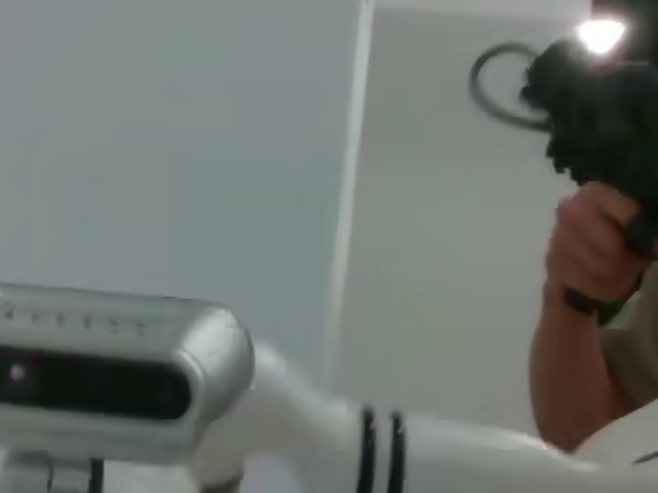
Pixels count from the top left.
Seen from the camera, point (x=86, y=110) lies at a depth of 89.0 cm.
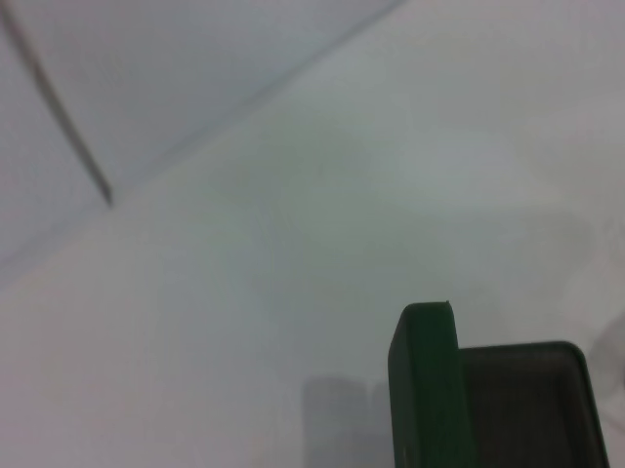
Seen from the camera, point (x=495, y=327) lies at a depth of 34.9 cm.
